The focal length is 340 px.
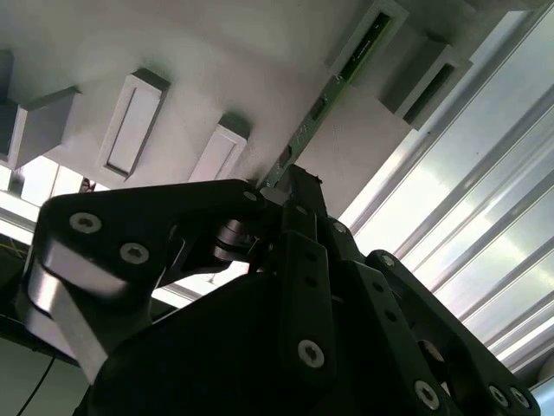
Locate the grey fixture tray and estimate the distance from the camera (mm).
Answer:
(260, 61), 167 mm

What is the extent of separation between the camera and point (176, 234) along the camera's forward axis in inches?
3.68

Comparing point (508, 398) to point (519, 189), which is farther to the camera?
point (519, 189)

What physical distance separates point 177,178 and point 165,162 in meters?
0.012

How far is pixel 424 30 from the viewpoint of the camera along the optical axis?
0.521 ft

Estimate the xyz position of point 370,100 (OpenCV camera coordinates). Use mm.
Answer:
(49, -53, 175)

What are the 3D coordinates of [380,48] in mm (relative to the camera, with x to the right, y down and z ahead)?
(44, -66, 142)

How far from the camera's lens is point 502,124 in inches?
7.37

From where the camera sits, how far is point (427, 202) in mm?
213

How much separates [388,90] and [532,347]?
25.1 centimetres

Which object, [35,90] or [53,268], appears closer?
[53,268]

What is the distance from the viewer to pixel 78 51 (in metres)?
0.167

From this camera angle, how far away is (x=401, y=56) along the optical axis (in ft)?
0.540

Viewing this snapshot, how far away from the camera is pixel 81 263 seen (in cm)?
6.7

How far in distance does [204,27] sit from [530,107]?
174 millimetres

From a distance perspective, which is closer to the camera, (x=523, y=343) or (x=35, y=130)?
(x=35, y=130)

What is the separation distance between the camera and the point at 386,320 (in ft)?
0.269

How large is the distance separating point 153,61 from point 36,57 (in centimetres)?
5.9
